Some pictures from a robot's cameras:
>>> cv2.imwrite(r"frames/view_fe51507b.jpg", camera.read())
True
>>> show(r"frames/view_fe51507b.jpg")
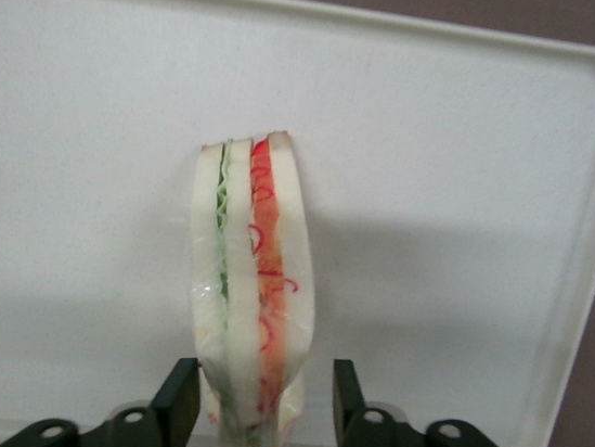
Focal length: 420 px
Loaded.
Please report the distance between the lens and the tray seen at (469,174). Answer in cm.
22.8 centimeters from the camera.
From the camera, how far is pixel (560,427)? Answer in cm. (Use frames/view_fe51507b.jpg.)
I'd say 26.1 centimeters.
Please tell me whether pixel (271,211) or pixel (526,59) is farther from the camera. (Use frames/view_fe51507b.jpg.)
My answer is pixel (526,59).
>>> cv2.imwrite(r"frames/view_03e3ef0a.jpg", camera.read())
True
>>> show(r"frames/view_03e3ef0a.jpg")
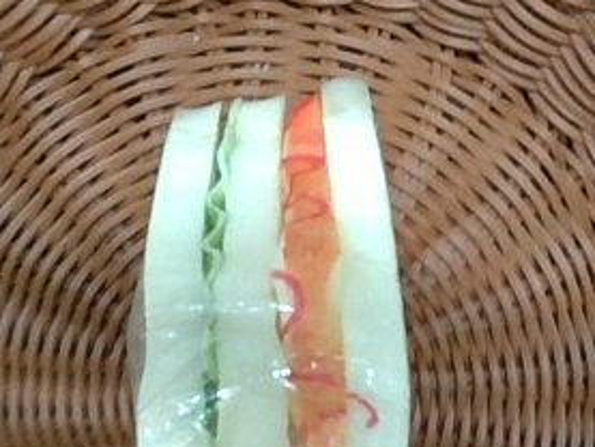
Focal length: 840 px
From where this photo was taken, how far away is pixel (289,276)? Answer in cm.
16.8 centimeters.
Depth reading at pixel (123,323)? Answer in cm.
Close to 24.4 centimeters.
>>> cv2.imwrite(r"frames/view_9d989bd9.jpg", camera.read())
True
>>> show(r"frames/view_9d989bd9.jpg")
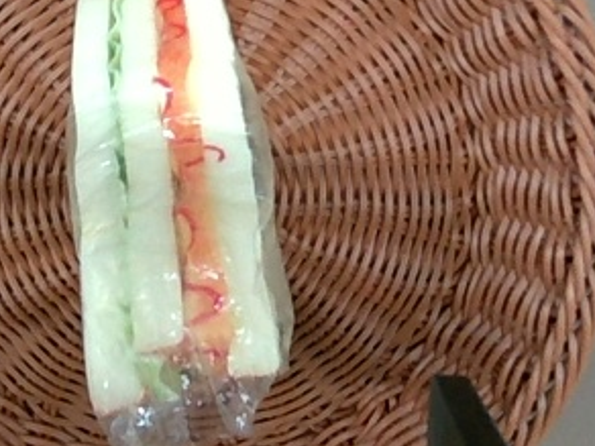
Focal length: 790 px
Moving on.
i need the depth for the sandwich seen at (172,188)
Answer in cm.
Around 20.5 centimeters.
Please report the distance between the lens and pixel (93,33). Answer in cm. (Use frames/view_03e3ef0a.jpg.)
I'd estimate 23.7 centimeters.
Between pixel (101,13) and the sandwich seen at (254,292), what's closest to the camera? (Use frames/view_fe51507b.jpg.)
The sandwich seen at (254,292) sits closer.
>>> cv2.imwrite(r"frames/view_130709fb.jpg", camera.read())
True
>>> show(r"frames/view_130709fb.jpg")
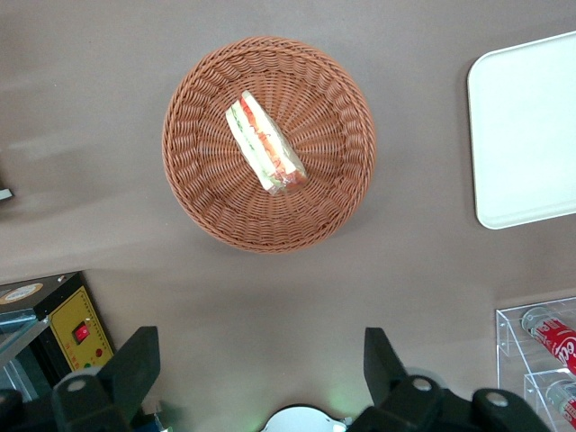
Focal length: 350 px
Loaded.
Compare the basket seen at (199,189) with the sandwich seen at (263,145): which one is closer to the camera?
The sandwich is nearer.
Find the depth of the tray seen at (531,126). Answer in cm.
Roughly 51.3 centimeters.
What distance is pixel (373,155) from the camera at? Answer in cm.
Roughly 47.3 centimeters from the viewpoint.
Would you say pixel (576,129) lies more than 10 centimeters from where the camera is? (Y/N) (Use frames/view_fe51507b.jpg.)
Y.
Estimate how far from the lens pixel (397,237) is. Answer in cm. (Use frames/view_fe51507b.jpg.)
Roughly 23.3 centimeters from the viewpoint.
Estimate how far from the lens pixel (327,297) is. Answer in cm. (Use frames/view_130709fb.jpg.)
Its depth is about 60.5 centimeters.
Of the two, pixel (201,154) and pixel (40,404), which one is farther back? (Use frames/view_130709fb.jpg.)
I think pixel (201,154).
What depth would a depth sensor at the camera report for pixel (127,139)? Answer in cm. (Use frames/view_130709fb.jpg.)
Pixel (127,139) sits about 52.5 centimeters away.
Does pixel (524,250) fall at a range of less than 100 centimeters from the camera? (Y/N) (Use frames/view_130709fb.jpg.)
Y.
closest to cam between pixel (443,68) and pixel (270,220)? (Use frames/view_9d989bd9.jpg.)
Pixel (270,220), by the look of it.
